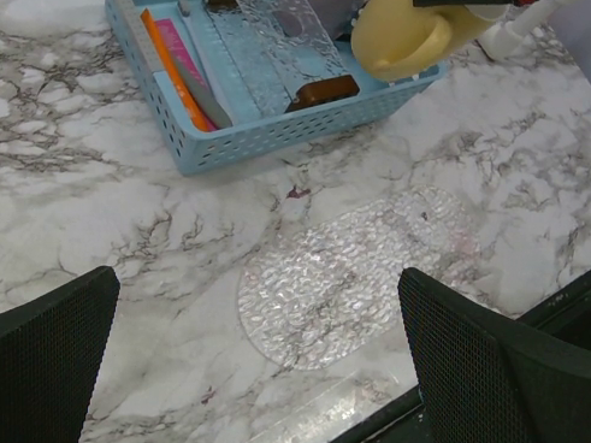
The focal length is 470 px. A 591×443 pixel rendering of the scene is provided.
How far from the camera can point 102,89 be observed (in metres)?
0.421

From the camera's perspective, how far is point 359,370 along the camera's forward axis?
0.418 metres

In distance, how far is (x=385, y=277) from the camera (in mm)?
465

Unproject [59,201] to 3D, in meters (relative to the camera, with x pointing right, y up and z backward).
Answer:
(-0.189, 0.016, -0.370)

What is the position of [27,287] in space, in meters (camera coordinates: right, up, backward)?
(-0.198, -0.048, -0.338)

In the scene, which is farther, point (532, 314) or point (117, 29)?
point (532, 314)

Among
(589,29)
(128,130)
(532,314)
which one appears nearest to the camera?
(128,130)

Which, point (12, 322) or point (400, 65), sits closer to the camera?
point (12, 322)

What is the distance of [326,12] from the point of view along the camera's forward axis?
0.486 meters

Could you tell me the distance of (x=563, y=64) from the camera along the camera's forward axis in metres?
0.752

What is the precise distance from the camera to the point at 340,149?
503 millimetres

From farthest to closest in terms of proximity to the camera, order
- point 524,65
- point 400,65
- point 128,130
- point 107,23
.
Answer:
point 524,65, point 107,23, point 128,130, point 400,65

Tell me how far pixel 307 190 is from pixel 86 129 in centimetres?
21.0

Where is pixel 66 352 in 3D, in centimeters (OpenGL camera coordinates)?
(-5.7, -3.2, -11.4)

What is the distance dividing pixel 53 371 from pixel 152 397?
260mm

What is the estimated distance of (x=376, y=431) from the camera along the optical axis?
404 mm

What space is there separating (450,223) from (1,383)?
49.4 centimetres

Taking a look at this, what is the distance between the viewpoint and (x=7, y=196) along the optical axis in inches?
13.98

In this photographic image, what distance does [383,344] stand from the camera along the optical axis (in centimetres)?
43.6

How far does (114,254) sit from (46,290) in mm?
56

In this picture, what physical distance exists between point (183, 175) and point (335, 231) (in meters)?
0.154

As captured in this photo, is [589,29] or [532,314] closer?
[532,314]

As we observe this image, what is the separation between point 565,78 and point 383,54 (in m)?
0.515
